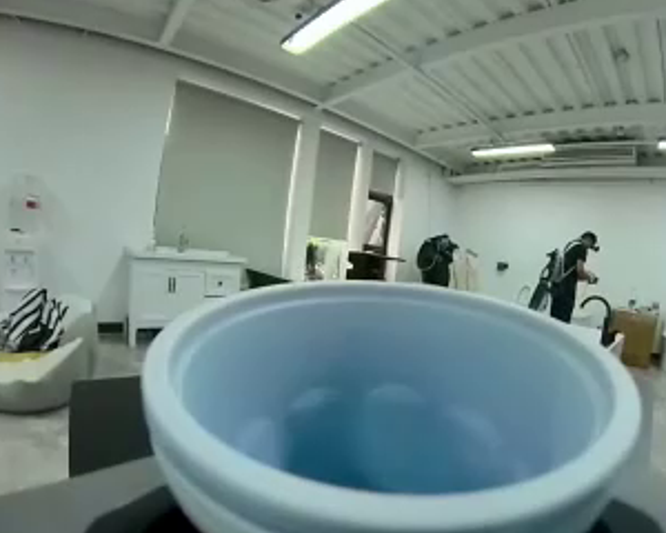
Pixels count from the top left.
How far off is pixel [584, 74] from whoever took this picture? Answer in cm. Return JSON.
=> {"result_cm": 238.3}
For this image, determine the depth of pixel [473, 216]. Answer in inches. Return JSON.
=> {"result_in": 207.5}
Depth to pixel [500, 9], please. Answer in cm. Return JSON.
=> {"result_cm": 198.1}
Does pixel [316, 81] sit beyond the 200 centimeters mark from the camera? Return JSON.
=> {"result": true}
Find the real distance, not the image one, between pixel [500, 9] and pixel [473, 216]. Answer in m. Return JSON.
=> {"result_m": 3.658}
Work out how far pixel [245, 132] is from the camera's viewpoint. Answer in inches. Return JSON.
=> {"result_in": 142.9}
